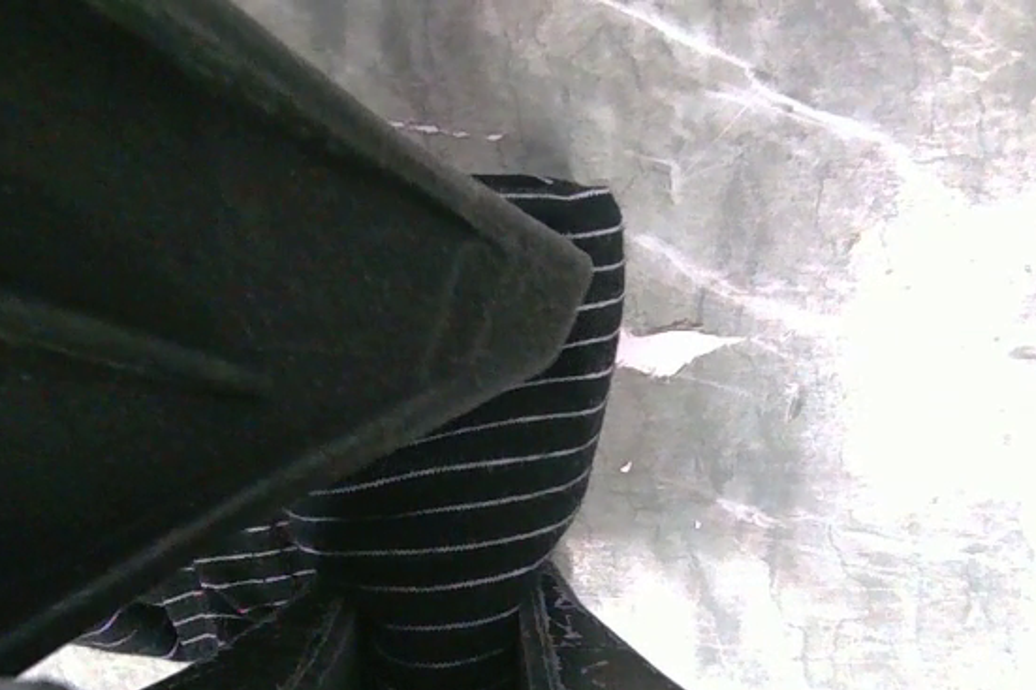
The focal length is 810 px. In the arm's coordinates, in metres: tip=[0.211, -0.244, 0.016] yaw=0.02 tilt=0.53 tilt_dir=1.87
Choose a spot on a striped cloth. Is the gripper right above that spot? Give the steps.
Striped cloth: at (423, 540)
Where the gripper would land: (468, 525)
Gap right in the image ≈ 0.003 m
Gap up in the image ≈ 0.024 m
Image right, in the arm's axes = (cos(yaw), sin(yaw)) = (cos(0.02), sin(0.02)) = (1.000, 0.020)
Image up, in the arm's axes = (-sin(yaw), cos(yaw)) = (-0.020, 1.000)
Move = gap right × image right + gap up × image up = 0.003 × (1.000, 0.020) + 0.024 × (-0.020, 1.000) = (0.003, 0.024) m
Goal = tip + move = (0.211, -0.244) + (0.003, 0.024) = (0.214, -0.220) m
Length of the move = √(0.003² + 0.024²) = 0.024 m
Lined up (within 0.02 m)? 0.024 ≥ 0.02, so no
